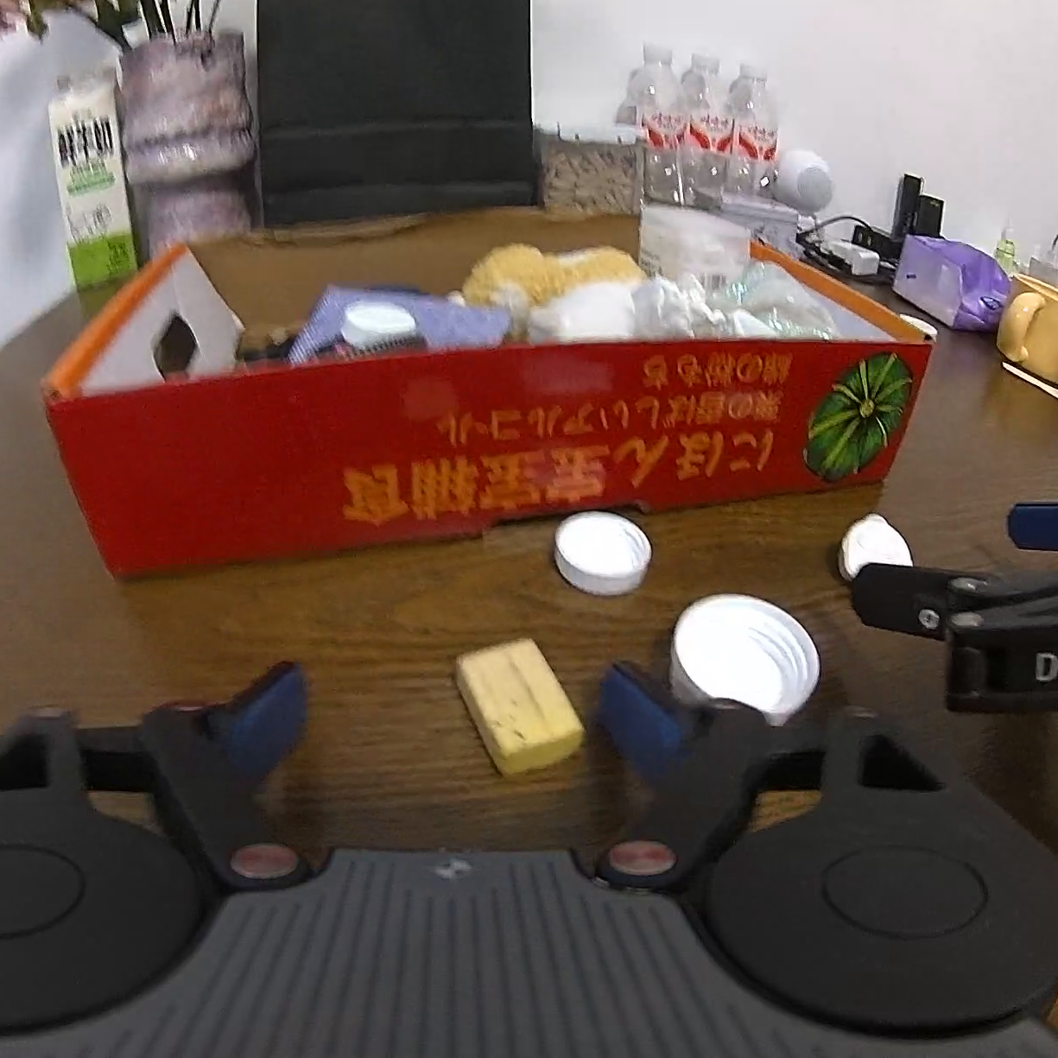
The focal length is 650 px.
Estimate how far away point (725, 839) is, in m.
0.065
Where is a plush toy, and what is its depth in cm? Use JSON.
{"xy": [515, 280], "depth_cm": 32.8}
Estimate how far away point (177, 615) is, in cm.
19.6
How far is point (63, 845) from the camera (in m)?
0.054
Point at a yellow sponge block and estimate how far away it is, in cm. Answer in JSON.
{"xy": [520, 709], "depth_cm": 15.2}
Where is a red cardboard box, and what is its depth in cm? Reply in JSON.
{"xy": [223, 463], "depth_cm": 18.4}
